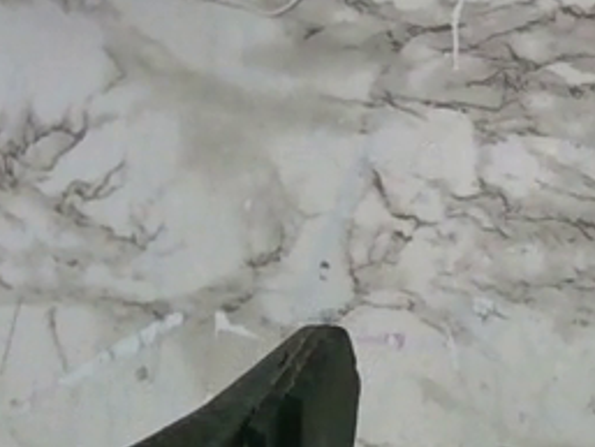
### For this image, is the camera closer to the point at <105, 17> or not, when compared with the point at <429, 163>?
No

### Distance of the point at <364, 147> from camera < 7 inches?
No

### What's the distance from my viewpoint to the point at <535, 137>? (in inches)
12.9 inches

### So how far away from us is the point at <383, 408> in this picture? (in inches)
13.6 inches

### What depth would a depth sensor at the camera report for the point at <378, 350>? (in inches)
13.7 inches

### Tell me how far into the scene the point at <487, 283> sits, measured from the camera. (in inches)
13.0 inches

